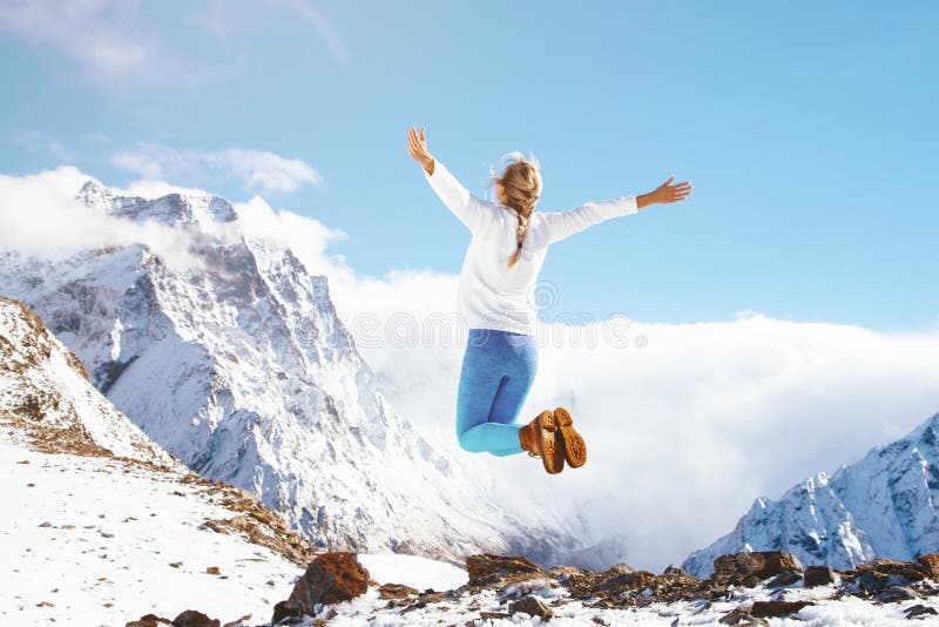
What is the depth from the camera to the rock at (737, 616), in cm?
626.2
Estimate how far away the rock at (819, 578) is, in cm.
733.2
